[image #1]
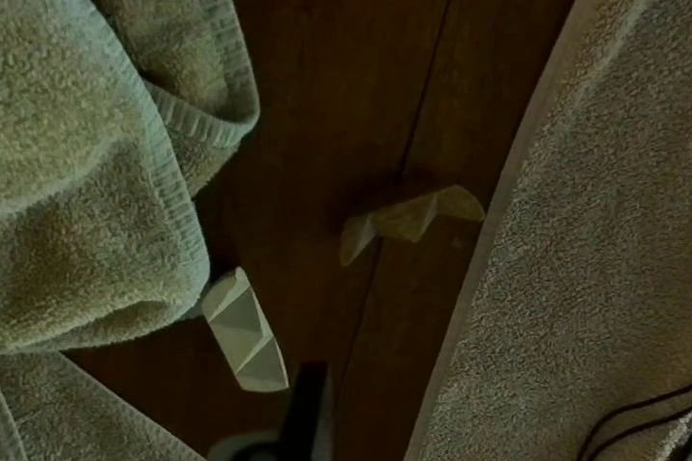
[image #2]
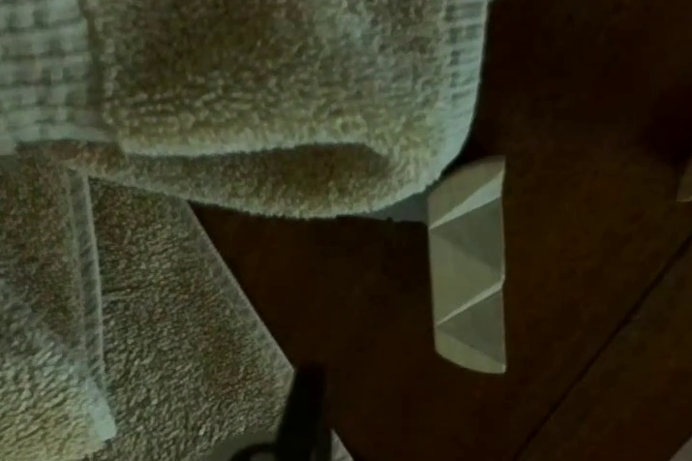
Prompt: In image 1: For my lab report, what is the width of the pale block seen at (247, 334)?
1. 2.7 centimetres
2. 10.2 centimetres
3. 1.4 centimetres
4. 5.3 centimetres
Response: 1.

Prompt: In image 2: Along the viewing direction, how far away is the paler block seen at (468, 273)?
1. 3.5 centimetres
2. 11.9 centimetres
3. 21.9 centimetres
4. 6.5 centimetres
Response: 3.

